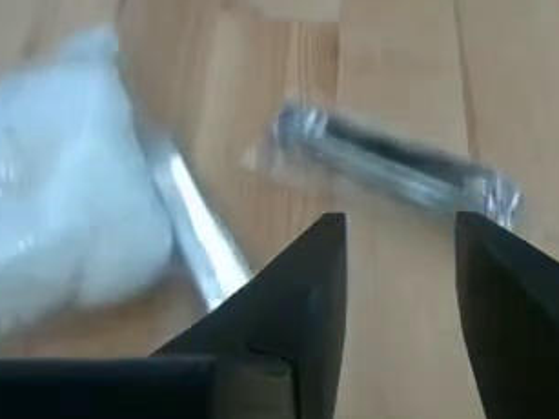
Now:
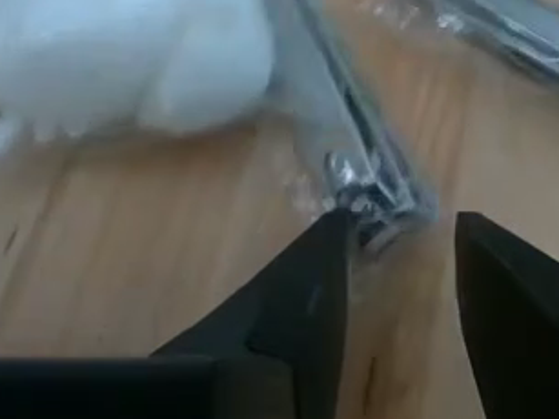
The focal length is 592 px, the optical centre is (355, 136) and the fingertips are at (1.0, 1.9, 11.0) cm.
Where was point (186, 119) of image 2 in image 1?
[111, 294]
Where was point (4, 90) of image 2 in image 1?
out of view
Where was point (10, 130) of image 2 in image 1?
out of view
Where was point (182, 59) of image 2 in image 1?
[101, 255]
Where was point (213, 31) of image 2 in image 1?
[121, 232]
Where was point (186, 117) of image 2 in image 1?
[111, 293]
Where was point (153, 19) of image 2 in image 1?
[74, 233]
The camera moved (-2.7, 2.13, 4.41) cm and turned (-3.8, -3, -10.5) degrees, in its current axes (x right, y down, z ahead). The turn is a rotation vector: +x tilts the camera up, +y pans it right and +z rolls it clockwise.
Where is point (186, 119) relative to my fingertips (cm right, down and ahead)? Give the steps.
In image 1: (111, 294)
Lens distortion: small
With the camera's turn undone = (111, 294) rotated by (3.8, 3, 10.5) degrees = (129, 208)
Disparity in y = 208 - 119 = 89 px
Pixels from centre = 208 - 136 = 72 px
Depth = (focal length * move down - pixels from centre * move ahead) / disparity = (592 * 2.13 - 72 * 4.41) / 89 = (1260.96 - 317.52) / 89 = 943.44 / 89 = 10.6 cm
Right of the camera = (x - centre x) * depth / focal length = (186 - 355) * 10.6 / 592 = -3.0 cm
Down from the camera = (y - centre y) * depth / focal length = (119 - 136) * 10.6 / 592 = -0.3 cm
Offset = (right, down, depth) - fingertips = (-3.0, -0.3, 10.6) - (1.0, 1.9, 11.0) = (-4.0, -2.2, -0.4) cm
Is that point where the fingertips would close? no
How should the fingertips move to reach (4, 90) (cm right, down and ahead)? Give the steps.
In image 1: out of view, so can't triangulate
Depth by eye: about 9.8 cm
Right of the camera = (x - centre x) * depth / focal length = (4 - 355) * 9.8 / 592 = -5.8 cm
Down from the camera = (y - centre y) * depth / focal length = (90 - 136) * 9.8 / 592 = -0.8 cm
Offset = (right, down, depth) - fingertips = (-5.8, -0.8, 9.8) - (1.0, 1.9, 11.0) = (-6.8, -2.7, -1.2) cm
Is that point where the fingertips would close? no
